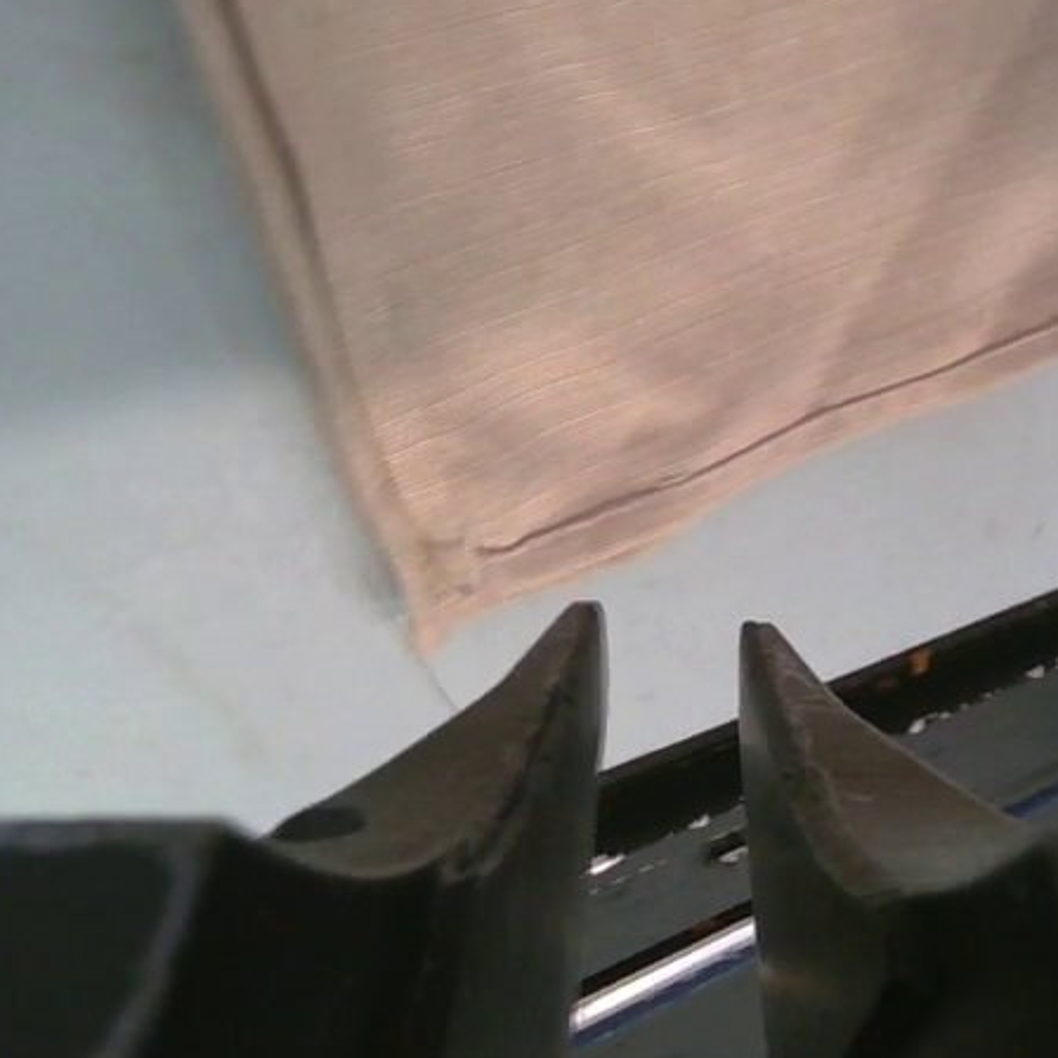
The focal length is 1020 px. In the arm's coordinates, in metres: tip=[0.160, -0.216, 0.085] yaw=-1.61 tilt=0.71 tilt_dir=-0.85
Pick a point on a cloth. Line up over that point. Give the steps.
Cloth: at (690, 197)
Going straight down, the gripper lands at: (471, 478)
Error right in the image ≈ 0.051 m
Error up in the image ≈ 0.053 m
Image right, in the arm's axes = (cos(yaw), sin(yaw)) = (cos(-1.61), sin(-1.61)) = (-0.039, -0.999)
Image up, in the arm's axes = (-sin(yaw), cos(yaw)) = (0.999, -0.039)
Move = error right · image right + error up · image up = 0.051 · (-0.039, -0.999) + 0.053 · (0.999, -0.039) = (0.051, -0.053) m
Goal = tip + move = (0.160, -0.216) + (0.051, -0.053) = (0.211, -0.269) m
Distance to move = √(0.051² + (-0.053)²) = 0.074 m
Lined up before moving (within 0.02 m)? 0.074 ≥ 0.02, so no
